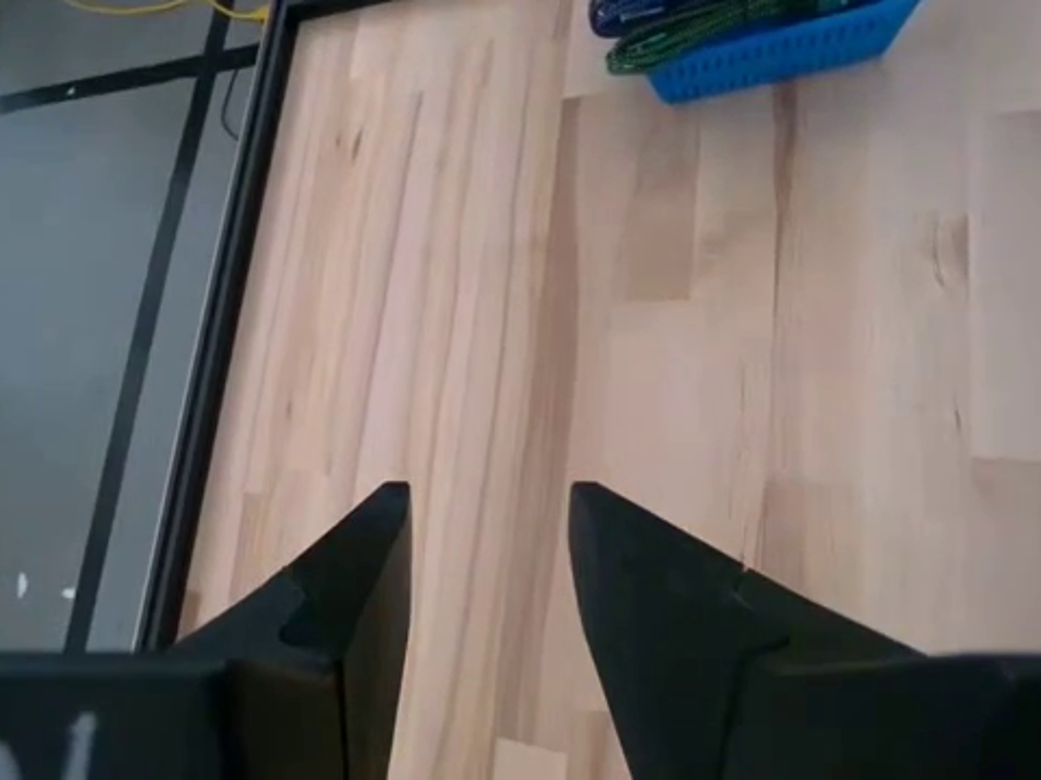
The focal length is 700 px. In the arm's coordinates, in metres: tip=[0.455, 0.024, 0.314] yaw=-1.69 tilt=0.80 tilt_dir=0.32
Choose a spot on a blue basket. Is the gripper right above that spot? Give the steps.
Blue basket: at (831, 42)
Where the gripper would land: (684, 616)
Gap right in the picture: about 0.118 m
Gap up in the picture: about 0.297 m
Picture right, in the arm's axes = (cos(yaw), sin(yaw)) = (cos(-1.69), sin(-1.69)) = (-0.119, -0.993)
Picture up, in the arm's axes = (-sin(yaw), cos(yaw)) = (0.993, -0.119)
Move = gap right * picture right + gap up * picture up = 0.118 * (-0.119, -0.993) + 0.297 * (0.993, -0.119) = (0.281, -0.153) m
New position = tip + move = (0.455, 0.024) + (0.281, -0.153) = (0.736, -0.129) m
Length of the move = sqrt(0.281^2 + (-0.153)^2) = 0.320 m
Lined up (within 0.02 m)? 0.320 >= 0.02, so no
